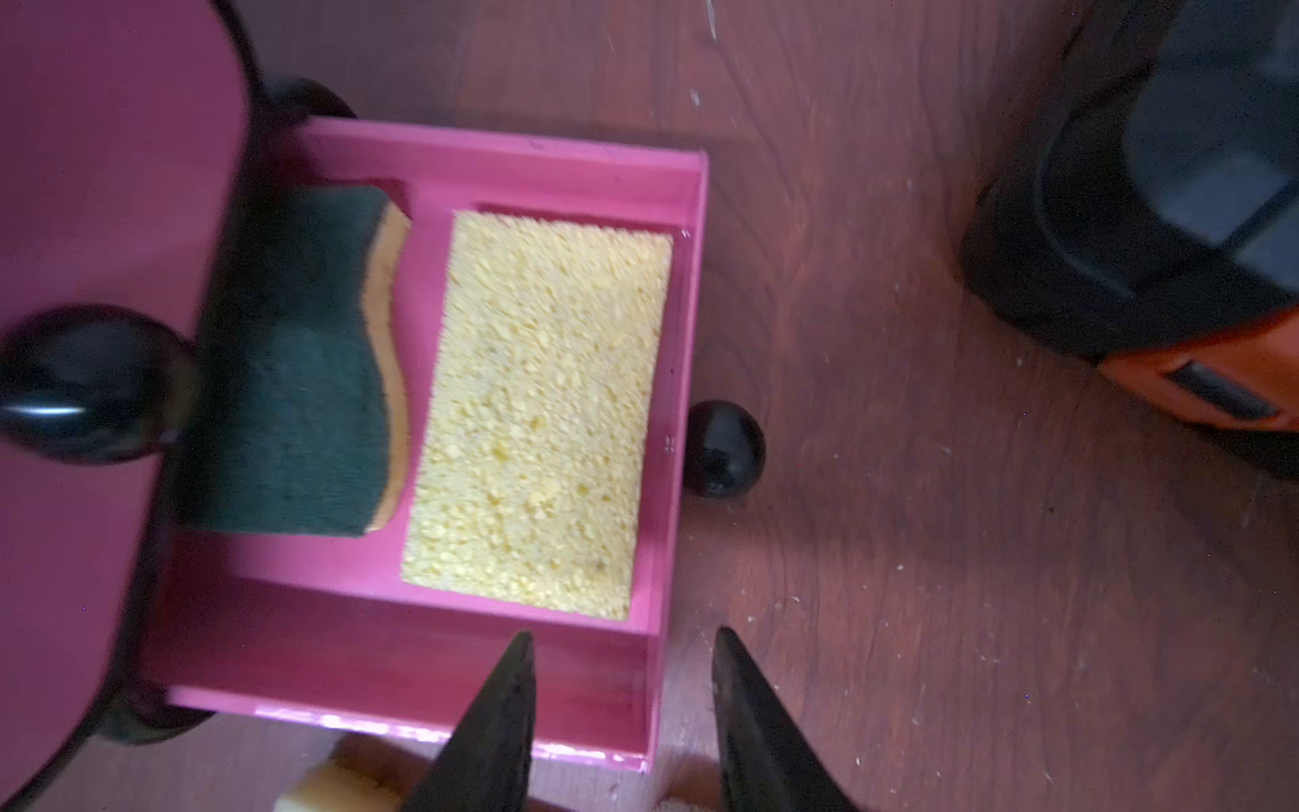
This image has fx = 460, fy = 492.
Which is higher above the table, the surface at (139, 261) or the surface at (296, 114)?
the surface at (139, 261)
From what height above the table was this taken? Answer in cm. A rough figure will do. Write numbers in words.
eighteen centimetres
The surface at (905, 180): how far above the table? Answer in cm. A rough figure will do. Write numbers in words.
zero centimetres
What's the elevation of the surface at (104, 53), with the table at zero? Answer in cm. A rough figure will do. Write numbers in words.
ten centimetres
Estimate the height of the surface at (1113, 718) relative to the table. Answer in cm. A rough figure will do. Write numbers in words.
zero centimetres
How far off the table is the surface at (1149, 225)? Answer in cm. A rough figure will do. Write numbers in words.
seven centimetres
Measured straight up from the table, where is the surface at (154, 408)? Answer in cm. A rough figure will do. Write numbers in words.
eight centimetres
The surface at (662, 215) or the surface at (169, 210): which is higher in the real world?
the surface at (169, 210)
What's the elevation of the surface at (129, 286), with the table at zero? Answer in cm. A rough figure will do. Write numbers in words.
eight centimetres
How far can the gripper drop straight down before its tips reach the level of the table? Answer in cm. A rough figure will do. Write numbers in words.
eight centimetres
